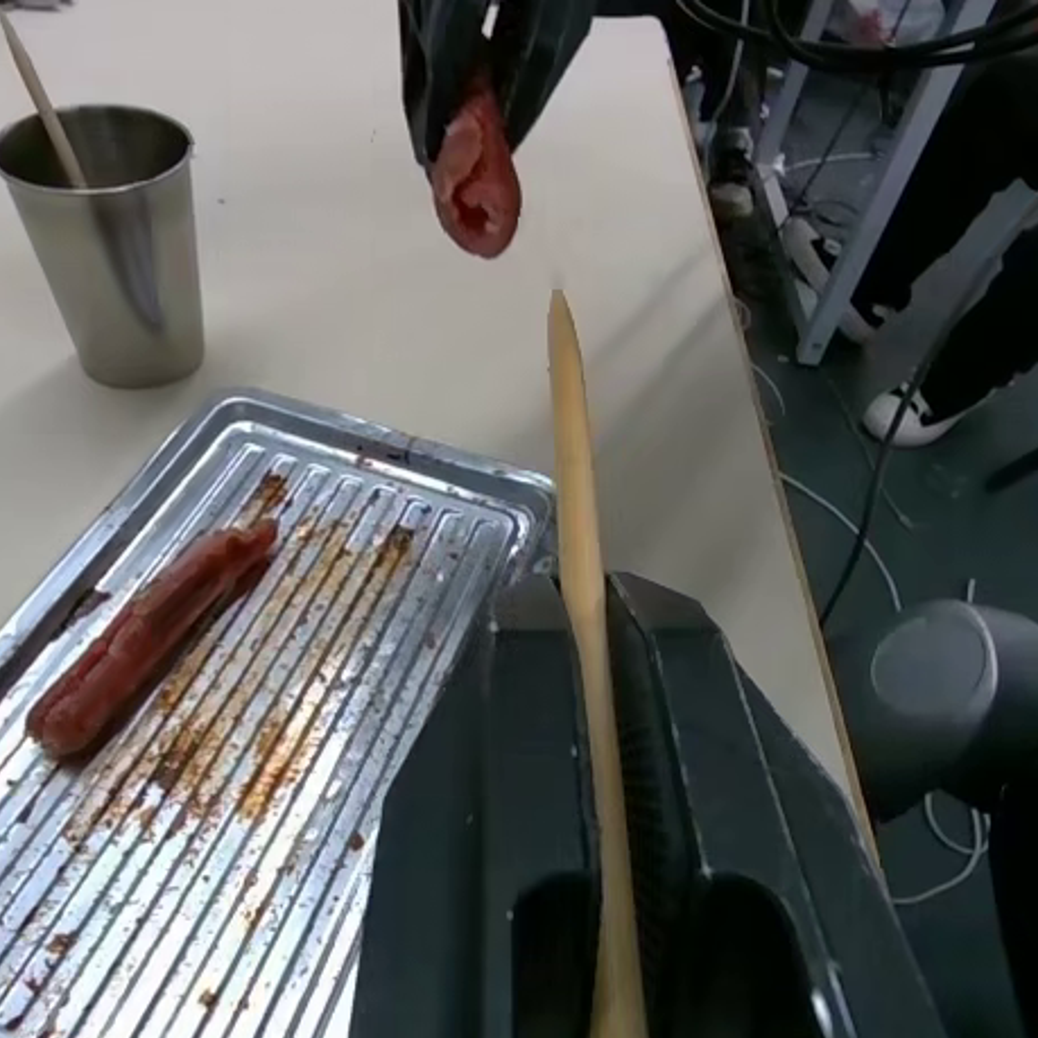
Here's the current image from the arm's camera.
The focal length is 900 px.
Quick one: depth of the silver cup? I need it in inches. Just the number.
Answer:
11.7
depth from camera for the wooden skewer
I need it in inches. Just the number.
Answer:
3.8
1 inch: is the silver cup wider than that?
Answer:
Yes.
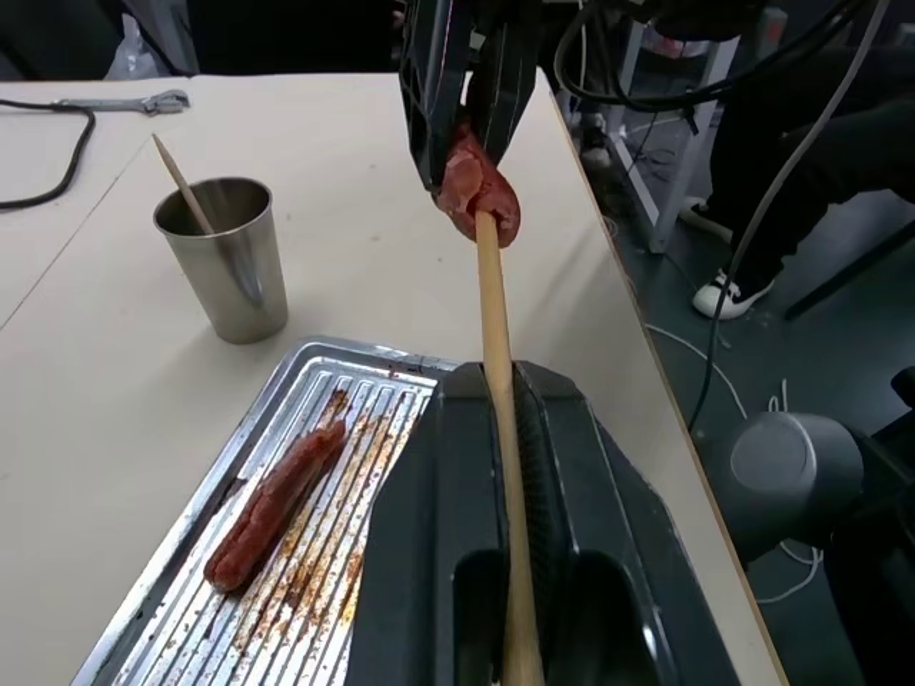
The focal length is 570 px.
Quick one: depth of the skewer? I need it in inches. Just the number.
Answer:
4.2
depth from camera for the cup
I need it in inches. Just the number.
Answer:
12.1
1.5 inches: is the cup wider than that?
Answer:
Yes.
